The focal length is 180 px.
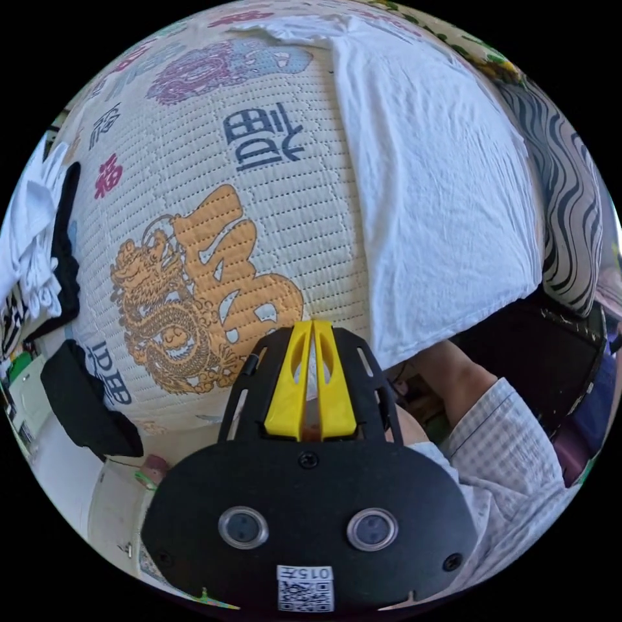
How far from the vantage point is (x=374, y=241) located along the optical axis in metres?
0.150

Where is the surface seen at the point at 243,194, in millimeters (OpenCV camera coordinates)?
(-57, -99, 120)

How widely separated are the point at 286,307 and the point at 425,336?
0.542ft

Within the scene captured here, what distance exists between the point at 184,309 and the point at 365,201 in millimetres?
188

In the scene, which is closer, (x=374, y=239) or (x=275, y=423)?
(x=275, y=423)

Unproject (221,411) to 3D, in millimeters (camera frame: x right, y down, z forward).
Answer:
(-106, 108, 177)

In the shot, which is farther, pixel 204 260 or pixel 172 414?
pixel 172 414

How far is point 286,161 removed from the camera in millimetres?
117

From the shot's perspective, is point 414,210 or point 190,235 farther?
point 414,210

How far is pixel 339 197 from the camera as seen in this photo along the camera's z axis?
137mm

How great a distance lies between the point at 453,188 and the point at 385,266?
148 mm

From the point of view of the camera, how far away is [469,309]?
0.204 metres

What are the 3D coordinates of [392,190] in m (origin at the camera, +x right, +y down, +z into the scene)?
(0.073, -0.116, 0.134)

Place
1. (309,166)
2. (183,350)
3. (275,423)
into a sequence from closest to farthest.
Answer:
(275,423) → (309,166) → (183,350)

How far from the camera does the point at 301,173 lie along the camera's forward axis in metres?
0.123

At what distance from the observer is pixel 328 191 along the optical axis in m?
0.133

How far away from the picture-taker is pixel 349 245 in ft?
0.501

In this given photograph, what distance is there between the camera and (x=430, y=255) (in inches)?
6.59

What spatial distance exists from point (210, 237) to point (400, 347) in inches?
8.48

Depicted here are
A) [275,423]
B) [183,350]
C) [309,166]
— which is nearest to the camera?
[275,423]

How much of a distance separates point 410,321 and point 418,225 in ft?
0.335

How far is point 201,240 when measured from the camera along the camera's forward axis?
127mm

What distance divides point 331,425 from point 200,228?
0.164 m
